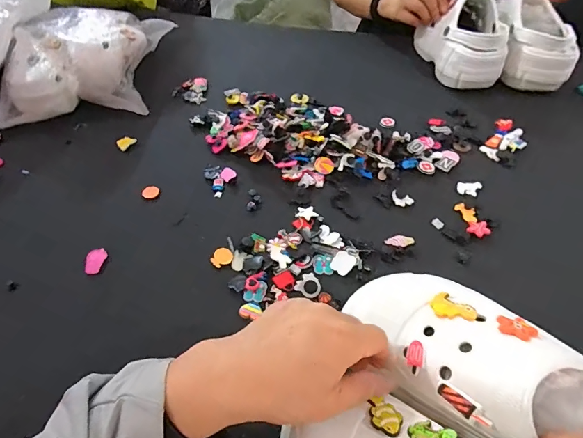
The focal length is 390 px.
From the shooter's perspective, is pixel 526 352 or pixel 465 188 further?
pixel 465 188

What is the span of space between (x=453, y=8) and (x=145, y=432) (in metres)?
0.788

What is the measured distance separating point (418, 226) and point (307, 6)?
1.123m

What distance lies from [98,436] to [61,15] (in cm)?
71.3

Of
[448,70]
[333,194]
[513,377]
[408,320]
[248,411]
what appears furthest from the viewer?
[448,70]

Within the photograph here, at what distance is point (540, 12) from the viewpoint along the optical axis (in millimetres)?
716

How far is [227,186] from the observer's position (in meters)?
0.537

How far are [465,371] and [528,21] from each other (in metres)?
0.690

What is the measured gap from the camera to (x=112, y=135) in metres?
0.625

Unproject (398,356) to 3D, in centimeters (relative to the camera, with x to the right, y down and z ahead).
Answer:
(7.9, 10.3, 29.9)

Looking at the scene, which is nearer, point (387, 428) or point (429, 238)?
point (387, 428)

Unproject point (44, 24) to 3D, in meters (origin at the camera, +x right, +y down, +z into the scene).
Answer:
(-0.419, -0.330, 0.626)

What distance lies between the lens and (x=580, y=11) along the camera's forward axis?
4.767 feet

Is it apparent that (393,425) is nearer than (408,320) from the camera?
Yes

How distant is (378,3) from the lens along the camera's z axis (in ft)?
2.736

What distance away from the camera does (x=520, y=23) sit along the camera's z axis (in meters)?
0.695

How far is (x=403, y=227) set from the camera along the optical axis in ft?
1.627

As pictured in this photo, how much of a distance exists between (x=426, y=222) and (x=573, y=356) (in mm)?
248

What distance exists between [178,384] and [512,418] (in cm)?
20.5

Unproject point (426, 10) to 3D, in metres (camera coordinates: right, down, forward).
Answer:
(0.239, -0.377, 0.742)

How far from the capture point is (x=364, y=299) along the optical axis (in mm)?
347

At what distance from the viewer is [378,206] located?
0.520 meters

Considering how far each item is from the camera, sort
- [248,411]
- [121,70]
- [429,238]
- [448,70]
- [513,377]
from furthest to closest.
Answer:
1. [448,70]
2. [121,70]
3. [429,238]
4. [513,377]
5. [248,411]
